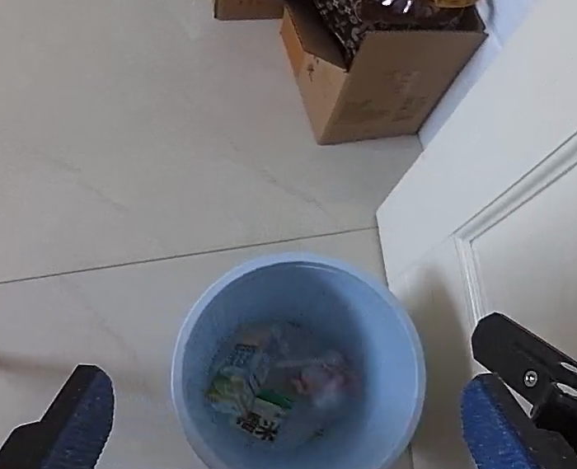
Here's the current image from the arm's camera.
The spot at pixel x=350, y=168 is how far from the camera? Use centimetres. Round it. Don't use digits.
eighty-three centimetres
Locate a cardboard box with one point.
x=382, y=77
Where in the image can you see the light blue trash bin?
x=201, y=431
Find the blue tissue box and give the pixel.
not in view
